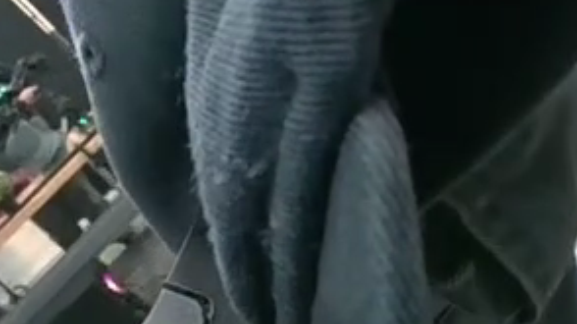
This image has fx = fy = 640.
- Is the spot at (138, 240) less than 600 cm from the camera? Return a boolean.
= true
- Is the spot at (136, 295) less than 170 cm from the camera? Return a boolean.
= false
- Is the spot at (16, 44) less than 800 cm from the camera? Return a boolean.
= true
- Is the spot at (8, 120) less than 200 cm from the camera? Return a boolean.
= false
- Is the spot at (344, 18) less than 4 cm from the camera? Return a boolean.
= false
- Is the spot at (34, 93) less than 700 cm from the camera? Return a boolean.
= true
